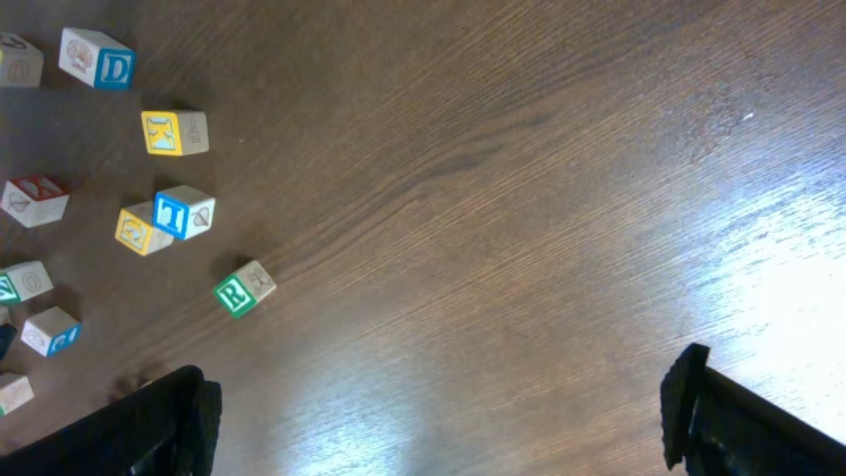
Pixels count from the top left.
Let me know the depth of the yellow corner block at pixel (160,120).
A) 239.5 cm B) 30.5 cm C) 60.6 cm D) 120.5 cm
Answer: B
Let's figure out how wide the cube at pixel (245,288) is.
A) 4.2 cm B) 8.3 cm C) 16.6 cm
Answer: A
